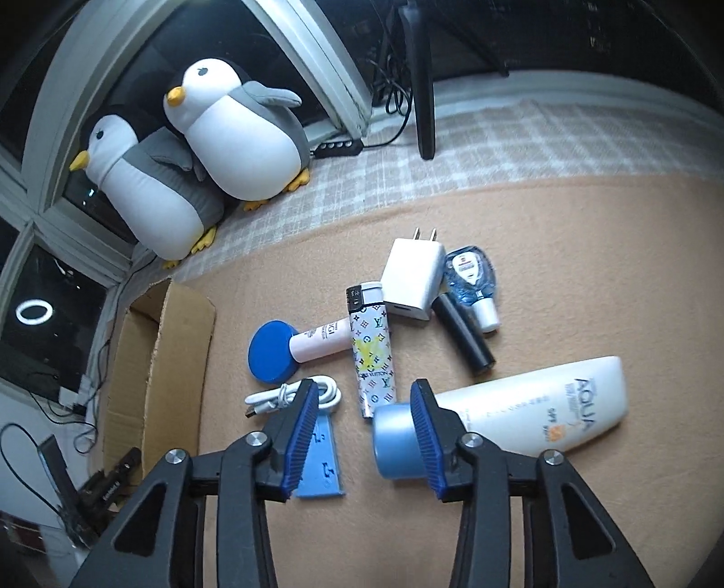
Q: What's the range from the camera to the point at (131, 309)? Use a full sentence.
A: The point at (131, 309) lies at roughly 29.6 cm from the camera.
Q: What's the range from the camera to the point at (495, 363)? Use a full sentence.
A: The point at (495, 363) lies at roughly 15.2 cm from the camera.
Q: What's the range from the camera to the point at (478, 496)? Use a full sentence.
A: The point at (478, 496) lies at roughly 5.3 cm from the camera.
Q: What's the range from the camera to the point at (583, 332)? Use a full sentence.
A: The point at (583, 332) lies at roughly 13.2 cm from the camera.
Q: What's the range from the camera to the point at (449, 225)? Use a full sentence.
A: The point at (449, 225) lies at roughly 20.1 cm from the camera.
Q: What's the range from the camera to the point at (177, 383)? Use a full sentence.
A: The point at (177, 383) lies at roughly 21.2 cm from the camera.
